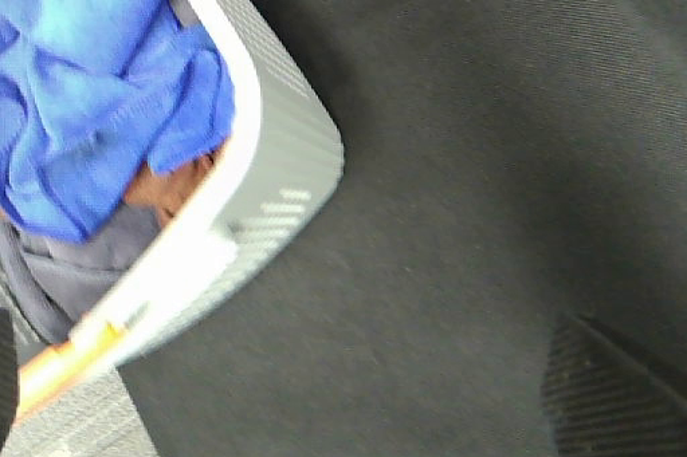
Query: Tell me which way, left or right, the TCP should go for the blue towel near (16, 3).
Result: left
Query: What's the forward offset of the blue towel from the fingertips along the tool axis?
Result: 0.348 metres
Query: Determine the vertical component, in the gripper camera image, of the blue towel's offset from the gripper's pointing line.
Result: up: 0.029 metres
